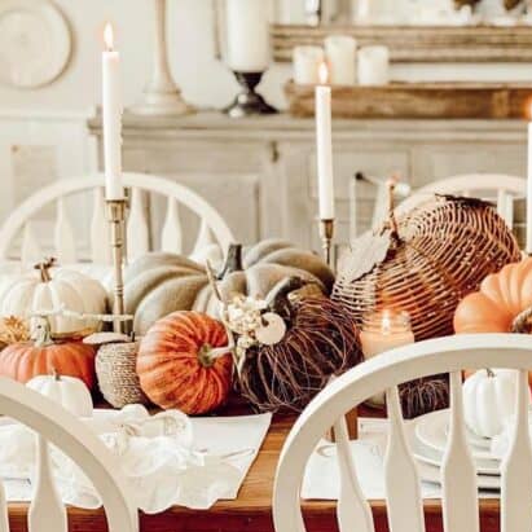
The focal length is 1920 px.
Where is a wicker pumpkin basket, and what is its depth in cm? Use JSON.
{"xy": [426, 262], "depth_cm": 269.1}
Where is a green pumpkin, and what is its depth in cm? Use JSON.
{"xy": [233, 278], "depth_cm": 272.9}
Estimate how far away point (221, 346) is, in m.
2.603
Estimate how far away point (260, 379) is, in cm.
256.1
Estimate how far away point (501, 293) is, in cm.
262.5
